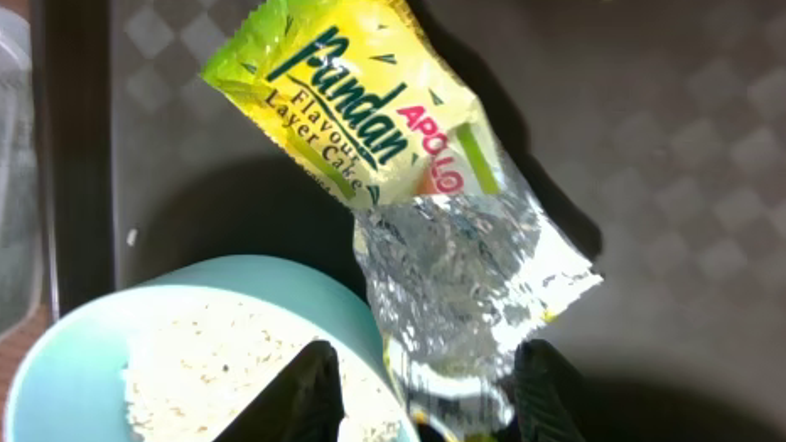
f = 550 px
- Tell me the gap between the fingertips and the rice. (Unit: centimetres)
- Around 11.0 centimeters, I'd say.
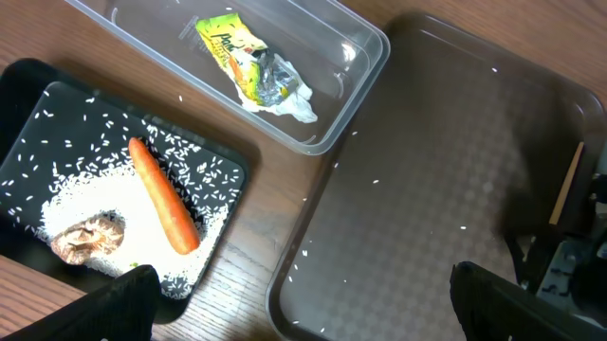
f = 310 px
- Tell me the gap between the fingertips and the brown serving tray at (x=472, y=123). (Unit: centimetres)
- Around 35.6 centimeters, I'd say.
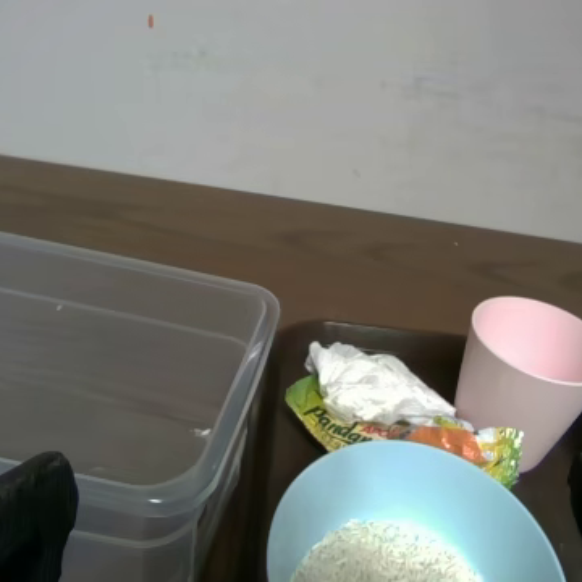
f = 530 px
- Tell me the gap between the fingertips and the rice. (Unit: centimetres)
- Around 17.0 centimeters, I'd say.
